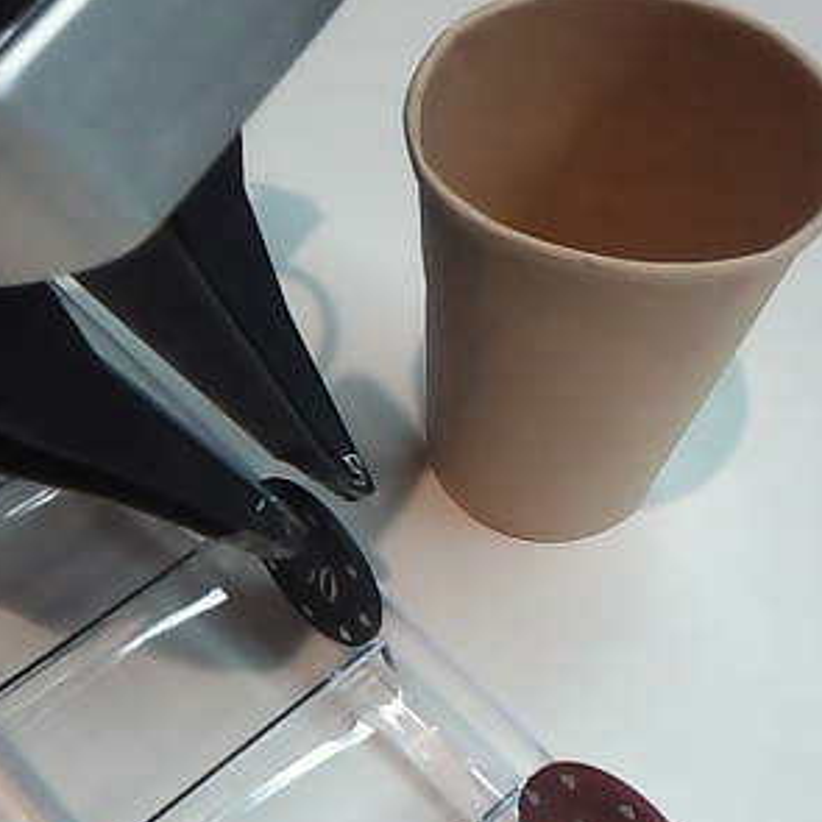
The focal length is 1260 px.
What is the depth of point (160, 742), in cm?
25.2
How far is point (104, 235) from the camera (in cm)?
11.8
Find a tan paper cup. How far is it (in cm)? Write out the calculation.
Position in the image: (628, 154)
Edges: (430, 431), (717, 6)
Apparent size = sqrt((717 - 430)**2 + (431 - 6)**2) = 513 px
Real size ~ 9.6 cm
Distance from the camera = focal length * real size / apparent size = 1260 * 9.6 / 513 = 23.6 cm
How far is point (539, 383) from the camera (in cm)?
22.9
